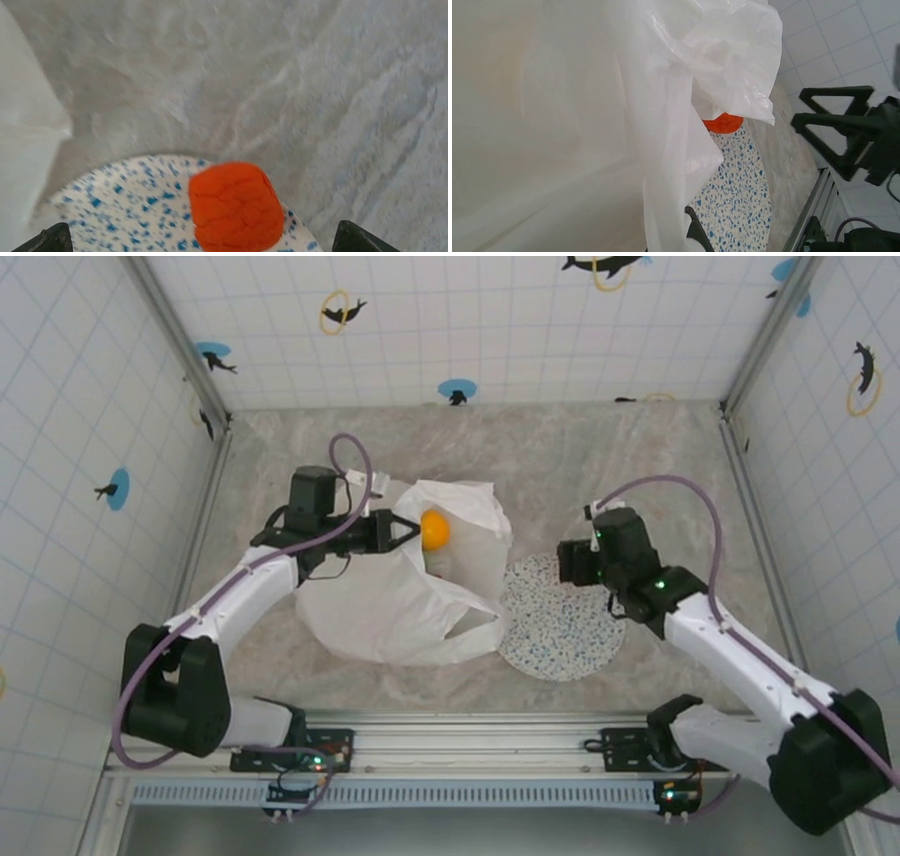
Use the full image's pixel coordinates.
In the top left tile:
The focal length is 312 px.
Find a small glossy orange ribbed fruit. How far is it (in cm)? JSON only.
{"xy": [235, 211], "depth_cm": 17.2}
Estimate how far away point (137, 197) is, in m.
0.24
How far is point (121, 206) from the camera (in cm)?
23.7
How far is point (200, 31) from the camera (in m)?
0.30
